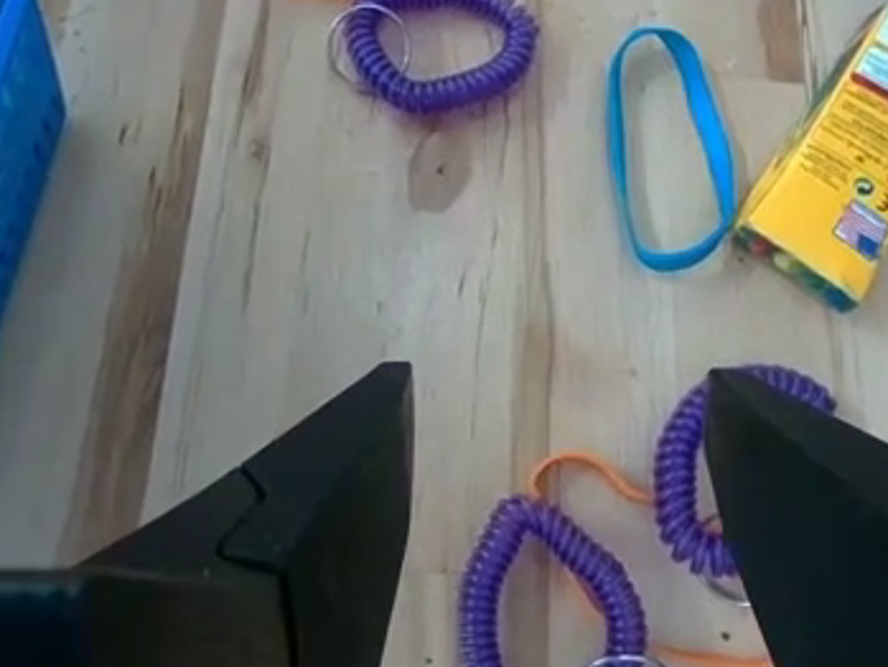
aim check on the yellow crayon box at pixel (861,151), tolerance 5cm no
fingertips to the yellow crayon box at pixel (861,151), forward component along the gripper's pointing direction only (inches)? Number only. 5.2
